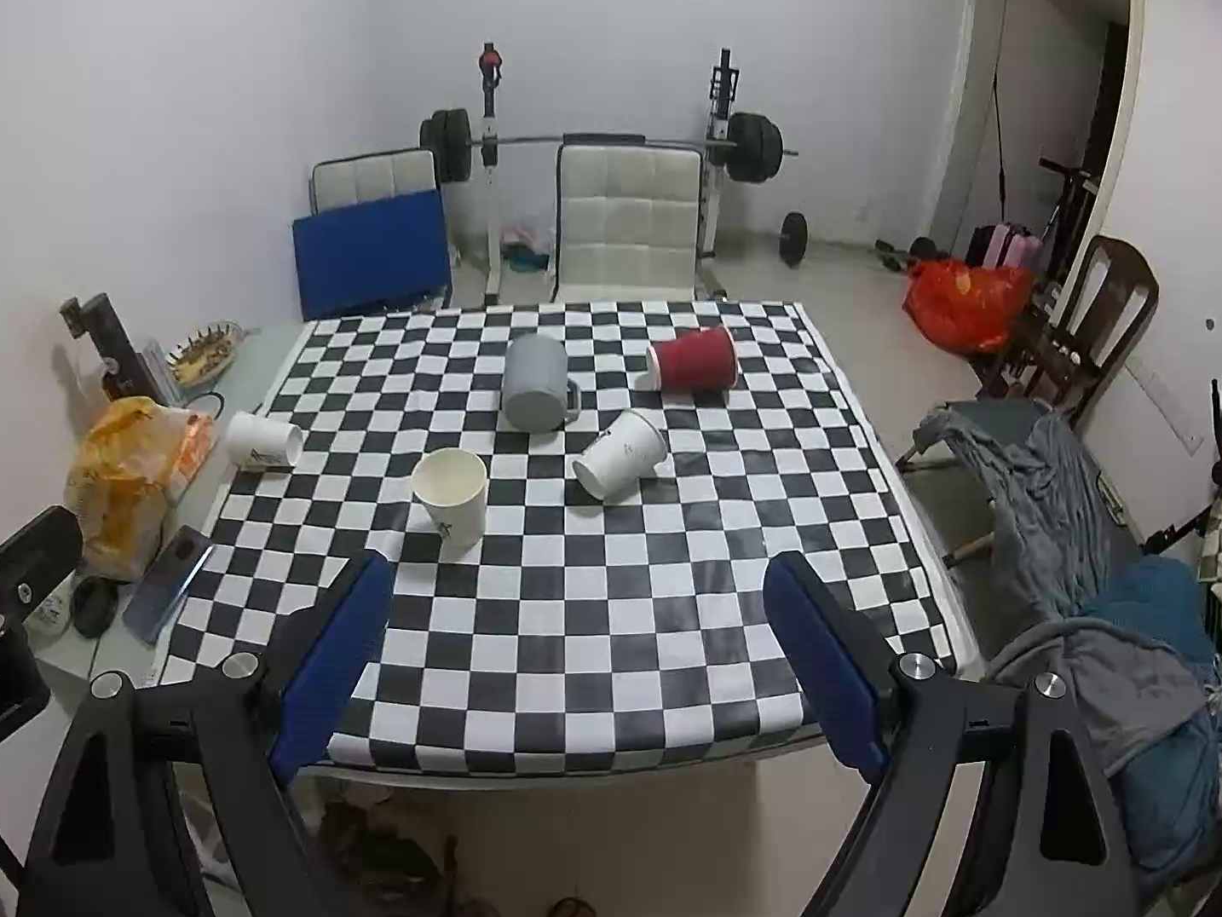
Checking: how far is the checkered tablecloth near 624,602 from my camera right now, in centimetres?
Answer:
52.4 centimetres
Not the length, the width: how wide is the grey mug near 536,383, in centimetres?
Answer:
9.7 centimetres
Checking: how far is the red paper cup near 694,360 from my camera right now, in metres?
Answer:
0.720 metres
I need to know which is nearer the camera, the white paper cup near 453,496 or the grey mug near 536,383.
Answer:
The white paper cup
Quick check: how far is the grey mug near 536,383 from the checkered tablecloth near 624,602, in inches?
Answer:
11.5 inches
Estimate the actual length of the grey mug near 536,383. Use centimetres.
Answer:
14.2 centimetres
